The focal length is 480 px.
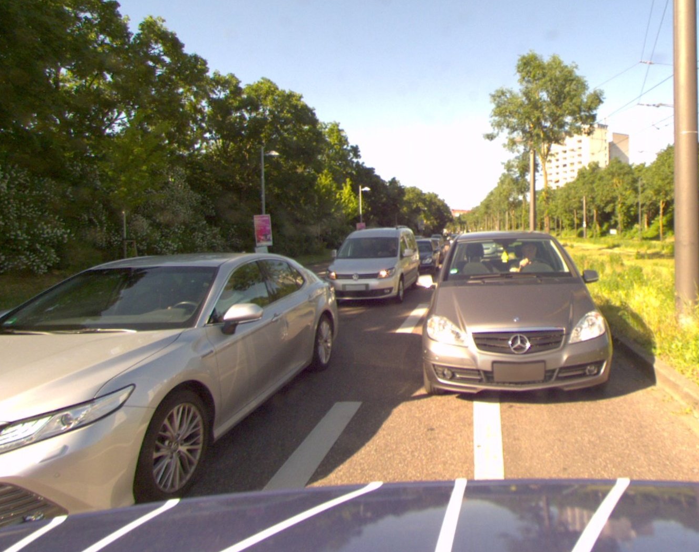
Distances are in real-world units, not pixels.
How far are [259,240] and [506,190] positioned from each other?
19.2 meters

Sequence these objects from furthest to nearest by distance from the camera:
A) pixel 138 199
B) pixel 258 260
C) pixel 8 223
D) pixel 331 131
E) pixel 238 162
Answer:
pixel 331 131, pixel 238 162, pixel 258 260, pixel 138 199, pixel 8 223

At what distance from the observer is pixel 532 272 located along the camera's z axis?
568 centimetres

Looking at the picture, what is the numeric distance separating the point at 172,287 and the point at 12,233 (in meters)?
15.5

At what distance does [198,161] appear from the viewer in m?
30.9

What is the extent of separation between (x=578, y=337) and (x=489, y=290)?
1.07 metres

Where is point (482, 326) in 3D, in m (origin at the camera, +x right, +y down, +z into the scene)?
(1.22, 0.46, 4.21)

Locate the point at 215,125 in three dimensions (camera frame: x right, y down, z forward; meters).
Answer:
(-6.92, -8.40, 28.47)

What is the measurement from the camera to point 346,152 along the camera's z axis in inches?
2193

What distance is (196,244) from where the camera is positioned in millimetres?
24302

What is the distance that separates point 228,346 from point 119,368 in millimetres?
692

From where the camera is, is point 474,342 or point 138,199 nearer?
point 474,342

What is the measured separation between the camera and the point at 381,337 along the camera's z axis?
8.21m

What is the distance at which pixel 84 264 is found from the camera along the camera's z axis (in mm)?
19660

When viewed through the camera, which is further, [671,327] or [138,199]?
[138,199]

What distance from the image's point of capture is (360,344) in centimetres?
793

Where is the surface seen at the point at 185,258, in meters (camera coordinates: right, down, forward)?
(-7.04, -0.89, 24.40)

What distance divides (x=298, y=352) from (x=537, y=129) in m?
18.0

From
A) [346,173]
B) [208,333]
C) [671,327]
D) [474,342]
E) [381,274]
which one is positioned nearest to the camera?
[474,342]

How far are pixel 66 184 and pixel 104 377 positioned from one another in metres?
21.1

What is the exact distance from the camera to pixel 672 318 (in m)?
6.01

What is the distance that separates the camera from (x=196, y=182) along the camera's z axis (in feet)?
97.5

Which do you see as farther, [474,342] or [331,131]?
[331,131]
